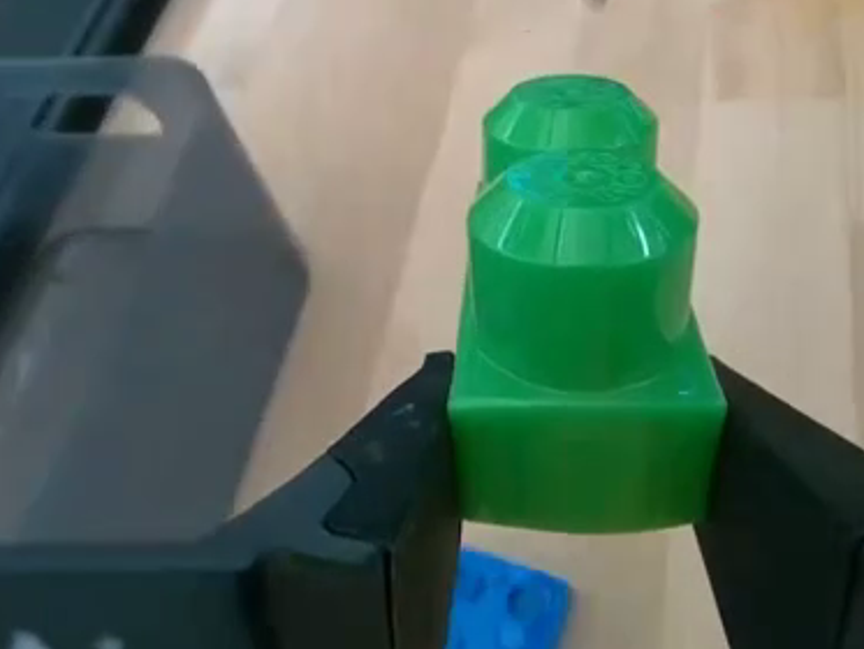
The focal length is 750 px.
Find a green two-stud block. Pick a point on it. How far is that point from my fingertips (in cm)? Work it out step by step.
Where the fingertips would meet: pixel (569, 403), depth ~ 11.0 cm
Green two-stud block: pixel (580, 321), depth ~ 8.3 cm
Ahead = object depth - fingertip depth = 8.3 - 11.0 = -2.7 cm
Right of the fingertips ~ -0.1 cm
Down from the fingertips ~ -1.4 cm
Distance = sqrt(ahead**2 + right**2 + down**2) = sqrt((-2.7)**2 + (-0.1)**2 + (-1.4)**2) = 3.0 cm
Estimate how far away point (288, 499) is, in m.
0.065
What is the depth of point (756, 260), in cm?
22.5
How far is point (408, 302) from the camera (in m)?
0.244
